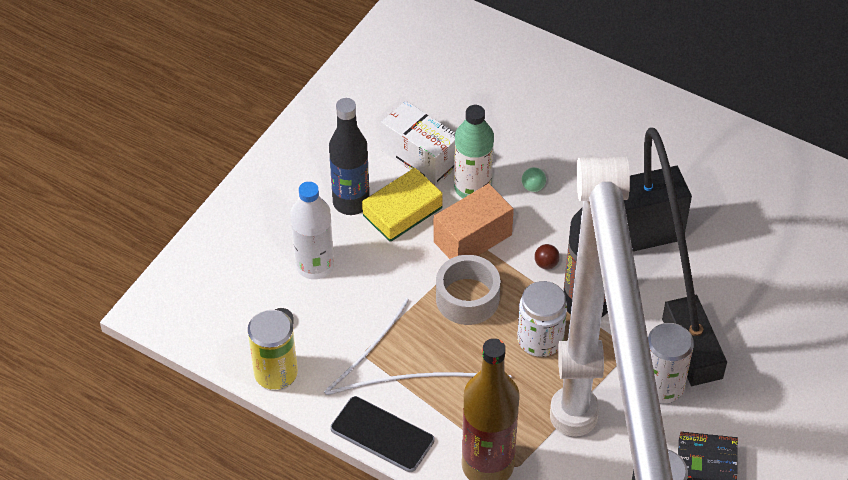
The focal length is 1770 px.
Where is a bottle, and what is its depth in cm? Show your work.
Position in the image: (490, 418)
Edge pixels: (463, 407), (517, 411)
Apparent size = √((517 − 463)² + (411 − 407)²) = 54 px
Physical size ≈ 7.5 cm
Depth = focal length × physical size ÷ apparent size = 1770 × 7.5 ÷ 54 = 245.8 cm
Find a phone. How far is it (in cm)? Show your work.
Position in the image: (382, 434)
Edge pixels: (340, 412), (425, 455)
Apparent size = √((425 − 340)² + (455 − 412)²) = 95 px
Physical size ≈ 14.3 cm
Depth = focal length × physical size ÷ apparent size = 1770 × 14.3 ÷ 95 = 266.4 cm
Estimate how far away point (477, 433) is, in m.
2.419
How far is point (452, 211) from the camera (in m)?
2.743
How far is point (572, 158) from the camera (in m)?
2.900
